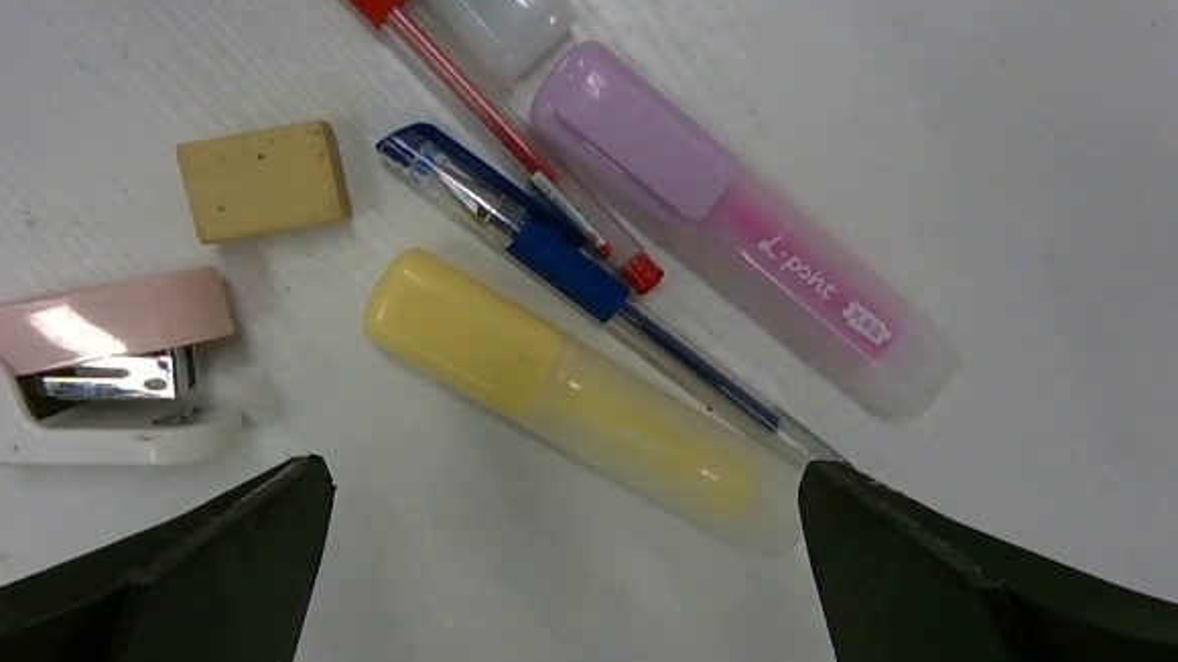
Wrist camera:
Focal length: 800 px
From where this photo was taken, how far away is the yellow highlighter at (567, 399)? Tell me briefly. 18.1 centimeters from the camera.
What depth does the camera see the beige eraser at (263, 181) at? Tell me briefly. Approximately 17.1 centimeters.
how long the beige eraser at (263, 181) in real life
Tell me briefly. Estimated 3.3 centimeters.
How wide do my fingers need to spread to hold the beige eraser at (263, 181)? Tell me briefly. I'd put it at 2.2 centimeters.
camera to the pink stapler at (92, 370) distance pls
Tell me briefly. I'd say 16.8 centimeters.
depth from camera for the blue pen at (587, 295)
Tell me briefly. Roughly 18.5 centimeters.
